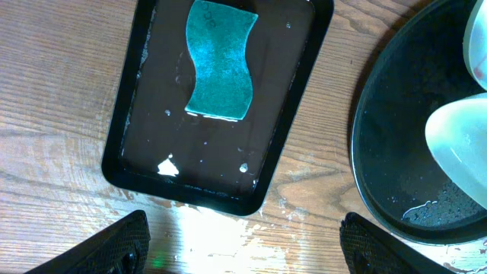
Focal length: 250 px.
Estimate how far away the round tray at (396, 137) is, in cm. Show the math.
Real size ≈ 31.8 cm
Edges: (416, 15), (420, 241)
Size in the image = √((420 − 416)² + (241 − 15)²) = 226 px
Depth = focal length × real size / size in the image = 250 × 31.8 / 226 = 35.2 cm
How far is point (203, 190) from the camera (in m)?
0.32
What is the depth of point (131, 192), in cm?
31.4
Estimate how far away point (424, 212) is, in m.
0.37
